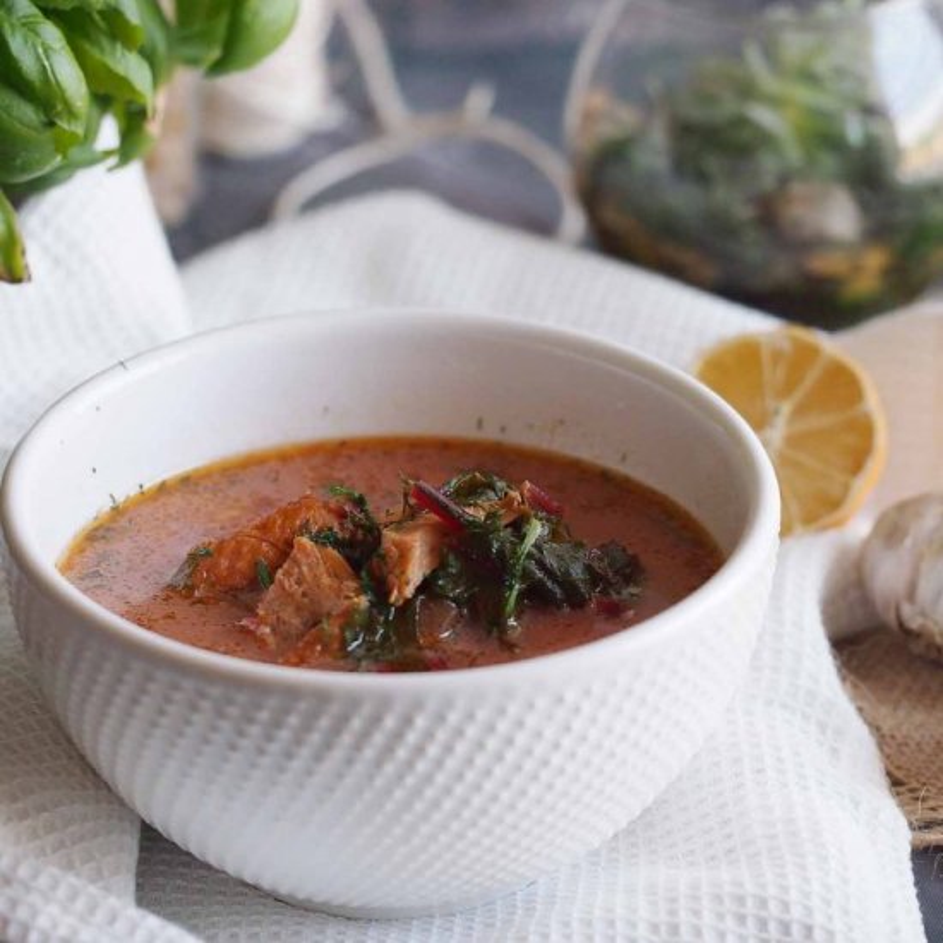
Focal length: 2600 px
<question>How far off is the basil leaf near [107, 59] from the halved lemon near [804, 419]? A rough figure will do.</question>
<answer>231 millimetres</answer>
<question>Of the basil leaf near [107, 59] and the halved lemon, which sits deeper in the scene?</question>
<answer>the halved lemon</answer>
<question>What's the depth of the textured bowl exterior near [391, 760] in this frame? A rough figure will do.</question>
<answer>486 millimetres</answer>
